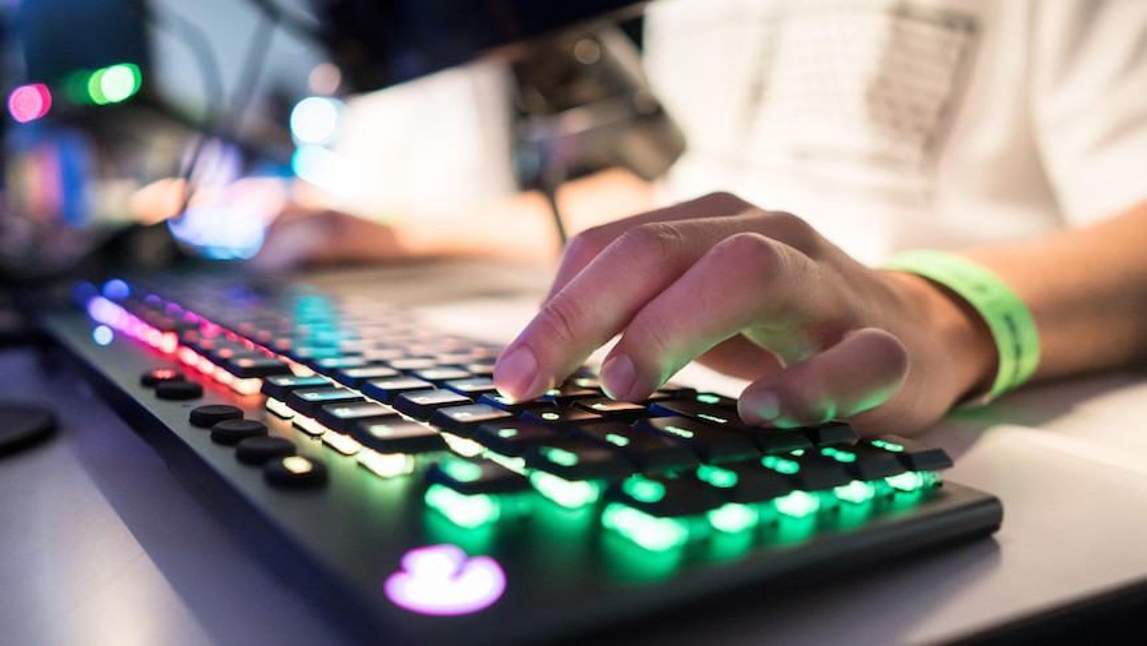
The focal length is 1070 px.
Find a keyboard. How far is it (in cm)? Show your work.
Position in the image: (483, 472)
Edge pixels: (51, 332), (989, 532)
Size in pixels = √((989 - 51)² + (532 - 332)²) = 959 px
Real size ≈ 33.0 cm
Distance = focal length · real size / size in pixels = 1070 · 33.0 / 959 = 36.8 cm
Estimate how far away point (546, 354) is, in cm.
44.6
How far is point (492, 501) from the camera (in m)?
0.341
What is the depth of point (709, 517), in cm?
34.0
